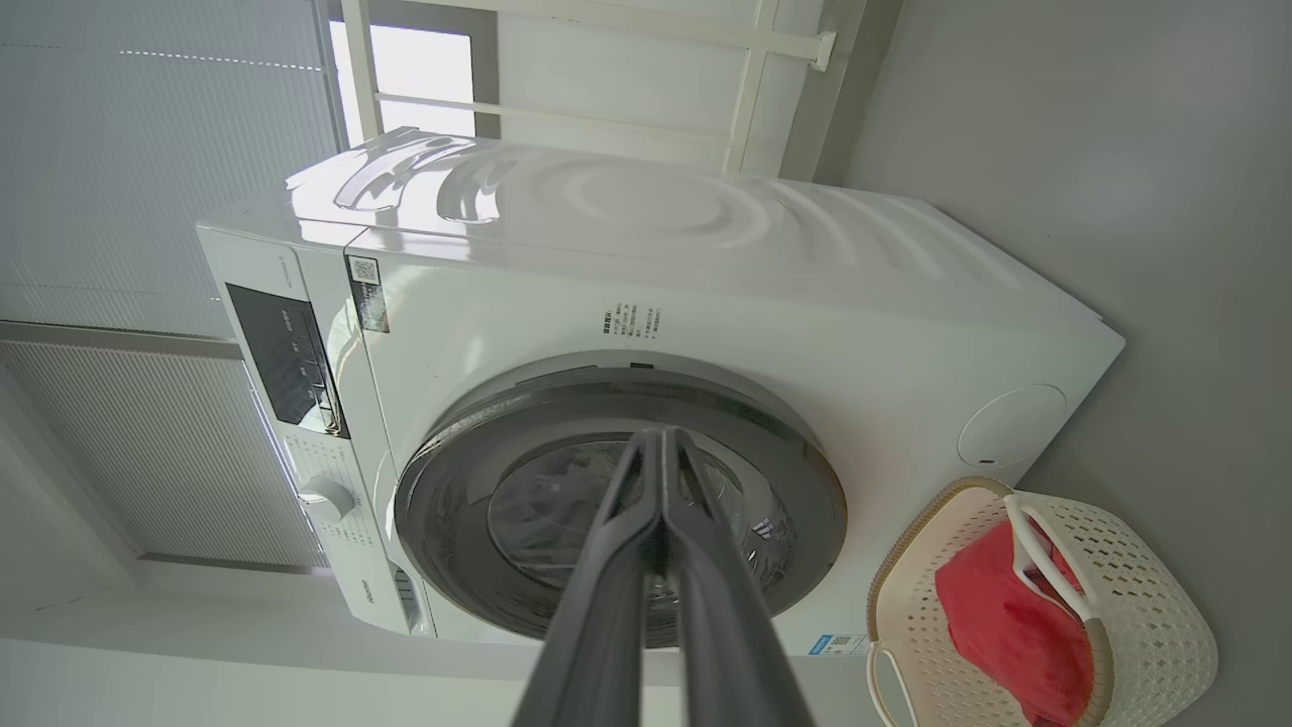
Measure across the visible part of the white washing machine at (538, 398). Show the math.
True size ≈ 76.6 cm
Edges: (248, 359), (1028, 466)
Apparent size = √((1028 − 248)² + (466 − 359)²) = 787 px
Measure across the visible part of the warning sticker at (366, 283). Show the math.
True size ≈ 6.2 cm
Edges: (361, 257), (375, 330)
Apparent size = √((375 − 361)² + (330 − 257)²) = 74 px
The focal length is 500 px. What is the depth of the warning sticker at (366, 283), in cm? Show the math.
Distance = focal length × true size ÷ apparent size = 500 × 6.2 ÷ 74 = 41.9 cm
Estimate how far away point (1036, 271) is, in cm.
55.5
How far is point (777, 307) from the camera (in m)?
0.395
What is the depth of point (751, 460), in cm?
46.2
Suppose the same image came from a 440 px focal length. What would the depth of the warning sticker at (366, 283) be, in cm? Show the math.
Distance = focal length × true size ÷ apparent size = 440 × 6.2 ÷ 74 = 36.9 cm
